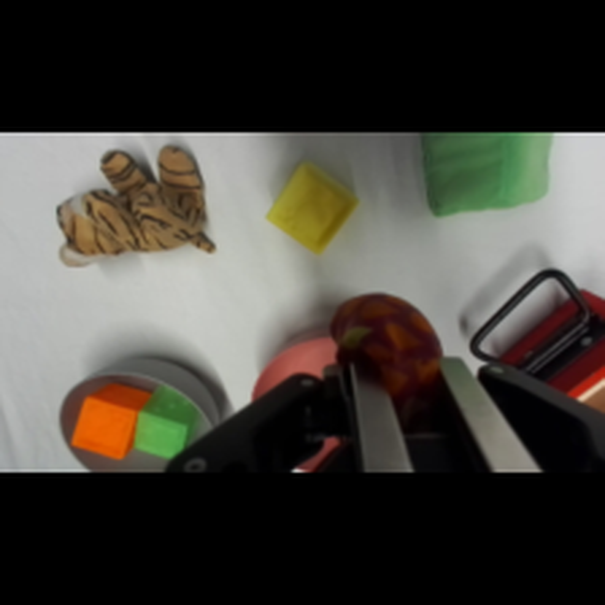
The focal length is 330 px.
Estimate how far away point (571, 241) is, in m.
0.305
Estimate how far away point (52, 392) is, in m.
0.424
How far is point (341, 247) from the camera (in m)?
0.324
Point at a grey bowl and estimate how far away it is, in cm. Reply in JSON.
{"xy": [136, 417], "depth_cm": 35.1}
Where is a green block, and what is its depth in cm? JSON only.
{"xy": [487, 168], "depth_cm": 25.1}
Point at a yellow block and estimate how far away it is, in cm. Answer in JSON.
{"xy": [314, 206], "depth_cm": 26.5}
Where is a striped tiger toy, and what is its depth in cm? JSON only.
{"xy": [136, 209], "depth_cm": 24.0}
